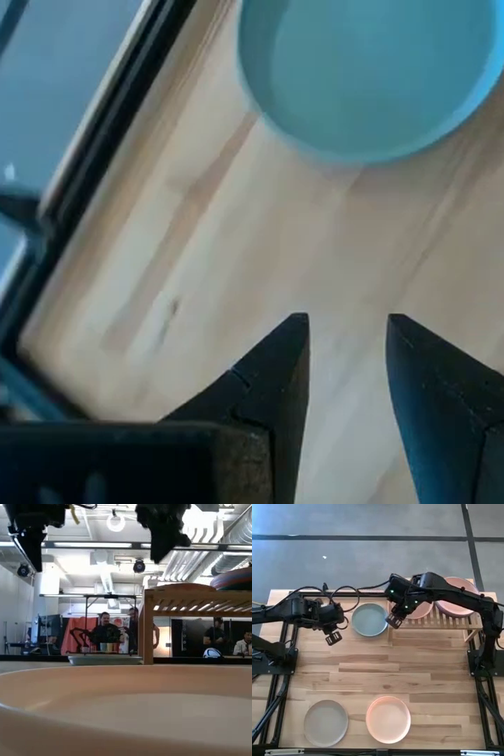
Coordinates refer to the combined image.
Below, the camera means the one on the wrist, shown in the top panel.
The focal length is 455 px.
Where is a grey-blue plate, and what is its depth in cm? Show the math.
Pixel: (373, 70)
Edge pixels: (243, 82), (495, 82)
Apparent span = 495 - 243 = 252 px
True span ≈ 17.0 cm
Depth = focal length * true span / apparent span = 455 * 17.0 / 252 = 30.7 cm
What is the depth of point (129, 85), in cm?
34.8
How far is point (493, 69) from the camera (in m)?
0.283
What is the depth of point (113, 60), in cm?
36.5
